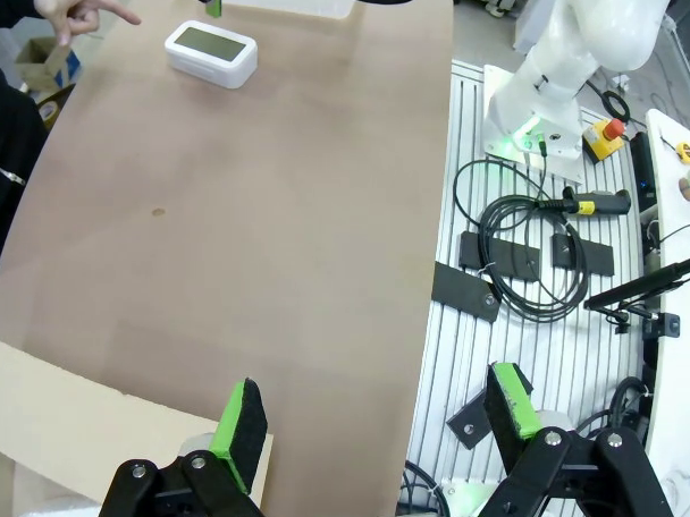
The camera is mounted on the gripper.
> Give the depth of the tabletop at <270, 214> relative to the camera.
Close to 50.5 centimetres.
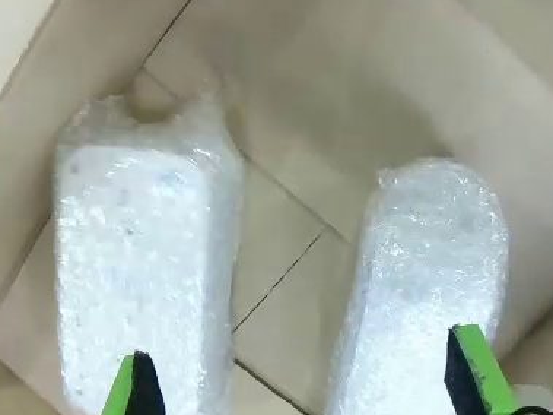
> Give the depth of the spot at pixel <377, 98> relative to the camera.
Close to 24.4 centimetres.
